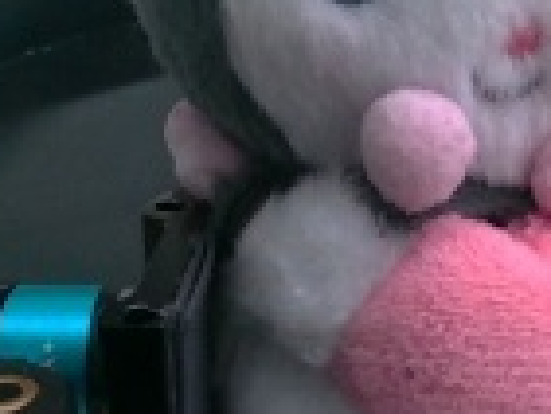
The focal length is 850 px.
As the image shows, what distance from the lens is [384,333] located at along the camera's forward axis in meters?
0.062

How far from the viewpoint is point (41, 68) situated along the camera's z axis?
0.729 feet

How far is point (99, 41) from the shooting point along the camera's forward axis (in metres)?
0.227

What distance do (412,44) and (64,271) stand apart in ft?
0.508

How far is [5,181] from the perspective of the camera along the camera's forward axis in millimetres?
208

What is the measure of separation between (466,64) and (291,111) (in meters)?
0.013

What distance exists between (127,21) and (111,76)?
0.016 m

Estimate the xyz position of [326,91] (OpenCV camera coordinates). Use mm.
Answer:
(4, -8, 62)

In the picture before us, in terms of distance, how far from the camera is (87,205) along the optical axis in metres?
0.208

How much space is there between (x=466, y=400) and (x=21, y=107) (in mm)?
179

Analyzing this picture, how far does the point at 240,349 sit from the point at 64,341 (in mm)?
16

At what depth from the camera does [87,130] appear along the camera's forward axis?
0.713 ft

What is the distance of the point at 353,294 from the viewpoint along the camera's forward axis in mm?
63

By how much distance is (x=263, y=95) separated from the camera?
0.064 metres

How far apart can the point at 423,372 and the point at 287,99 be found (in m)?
0.023

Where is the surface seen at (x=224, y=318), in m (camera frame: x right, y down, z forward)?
(-0.004, 0.010, 0.077)

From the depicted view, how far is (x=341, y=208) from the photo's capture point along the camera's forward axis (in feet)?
0.209

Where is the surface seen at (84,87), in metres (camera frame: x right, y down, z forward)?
(-0.049, -0.031, 0.223)
